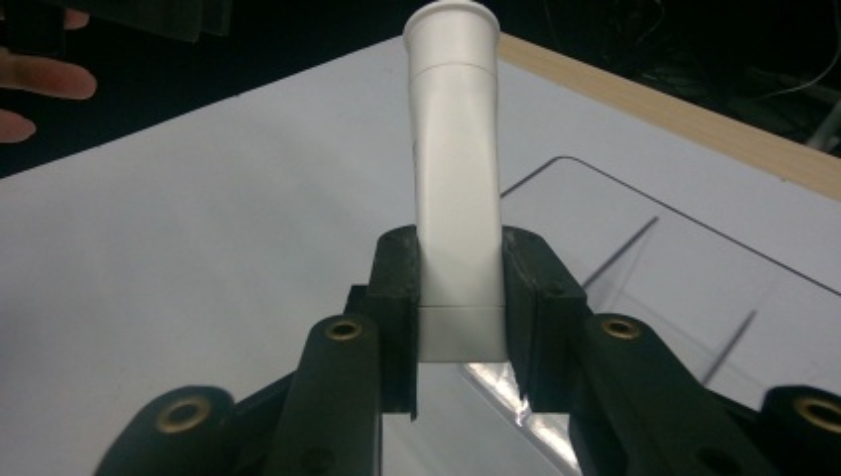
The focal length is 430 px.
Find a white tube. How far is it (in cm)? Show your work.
Position in the image: (451, 34)
Opposite edges: (416, 181), (496, 180)
Apparent size = sqrt((496 - 416)^2 + (181 - 180)^2) = 80 px
Real size: about 1.6 cm
Distance = focal length * real size / apparent size = 430 * 1.6 / 80 = 8.6 cm
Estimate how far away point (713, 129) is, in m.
0.39
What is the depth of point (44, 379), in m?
0.22
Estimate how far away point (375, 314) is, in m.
0.07
